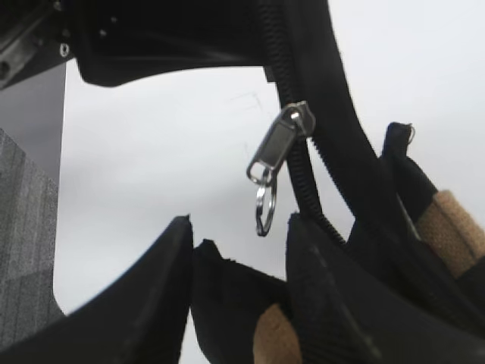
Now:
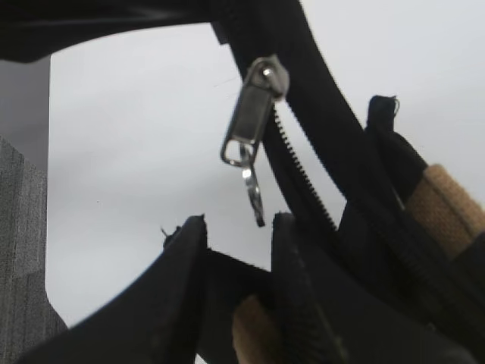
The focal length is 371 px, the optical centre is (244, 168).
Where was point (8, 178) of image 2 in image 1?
[8, 179]
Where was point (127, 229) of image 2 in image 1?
[136, 236]
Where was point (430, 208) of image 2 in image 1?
[438, 231]
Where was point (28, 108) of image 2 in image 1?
[38, 111]
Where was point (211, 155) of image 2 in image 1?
[220, 168]
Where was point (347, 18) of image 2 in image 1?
[356, 45]
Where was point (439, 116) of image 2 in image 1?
[441, 143]
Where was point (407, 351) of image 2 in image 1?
on the gripper
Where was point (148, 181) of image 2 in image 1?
[158, 190]
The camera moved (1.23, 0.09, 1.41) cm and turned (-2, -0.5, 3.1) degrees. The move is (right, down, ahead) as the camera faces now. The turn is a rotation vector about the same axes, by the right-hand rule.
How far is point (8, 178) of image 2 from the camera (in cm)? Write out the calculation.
Same point in image 1: (8, 179)
Lens distortion: small
Without the rotation = (8, 179) rotated by (2, 0.5, -3.1) degrees = (13, 179)
Parallax in x = 13 - 8 = 5 px, too small to triangulate
Estimated depth ≈ 154.4 cm
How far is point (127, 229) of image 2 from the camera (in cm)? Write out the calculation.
Same point in image 1: (136, 236)
Lens distortion: small
Without the rotation = (136, 236) rotated by (2, 0.5, -3.1) degrees = (144, 228)
Parallax in x = 144 - 127 = 17 px
Pixels from centre = 144 - 244 = -100 px
Depth = (focal length × move right - pixels from centre × move ahead) / parallax = (371 × 1.23 - (-100) × 1.41) / 17 = (456.33 - (-141)) / 17 = 597.33 / 17 = 35.1 cm
